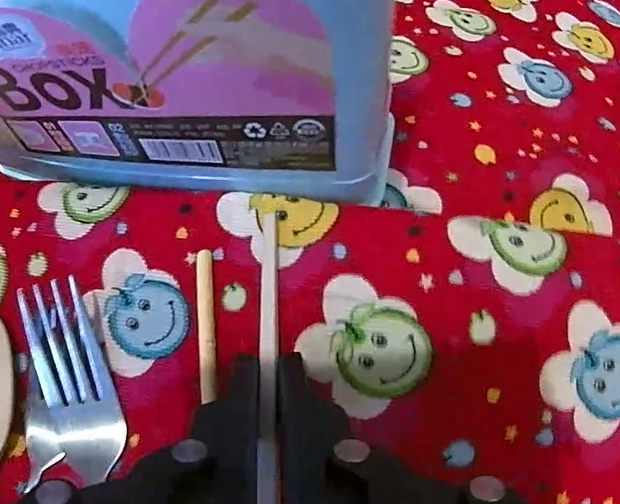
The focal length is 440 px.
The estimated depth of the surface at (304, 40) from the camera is 9.0 centimeters.
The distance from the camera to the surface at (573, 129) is 16.7 centimeters.
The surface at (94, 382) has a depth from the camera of 12.7 centimeters.
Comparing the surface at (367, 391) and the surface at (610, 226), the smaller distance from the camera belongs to the surface at (367, 391).
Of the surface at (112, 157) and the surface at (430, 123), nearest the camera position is the surface at (112, 157).
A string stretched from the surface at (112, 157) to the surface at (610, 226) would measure 18.5 centimeters.
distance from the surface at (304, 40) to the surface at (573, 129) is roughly 14.3 centimeters
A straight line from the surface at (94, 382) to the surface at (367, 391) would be 8.6 centimeters long.
